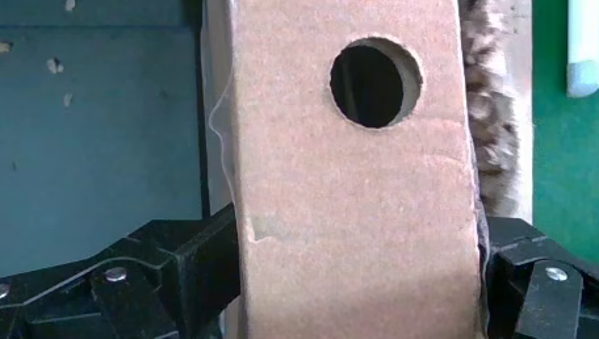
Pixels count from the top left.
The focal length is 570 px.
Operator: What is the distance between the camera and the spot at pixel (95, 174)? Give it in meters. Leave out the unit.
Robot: 0.375
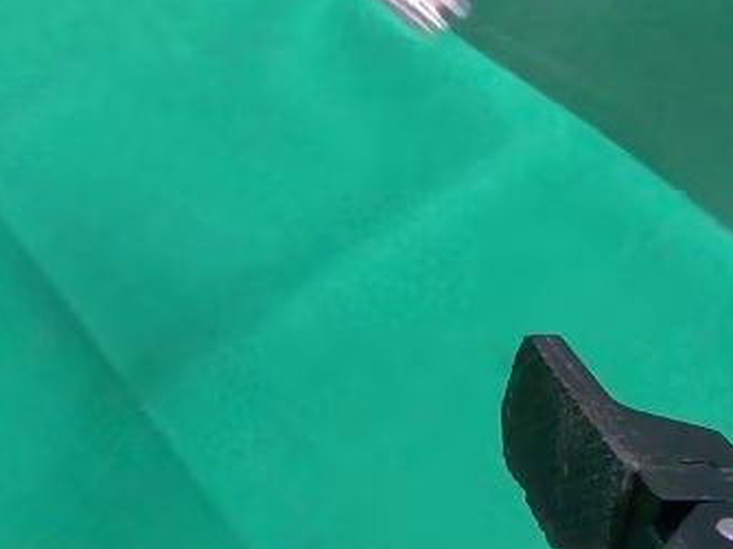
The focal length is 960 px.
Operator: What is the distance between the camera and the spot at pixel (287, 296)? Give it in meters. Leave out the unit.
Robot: 0.626
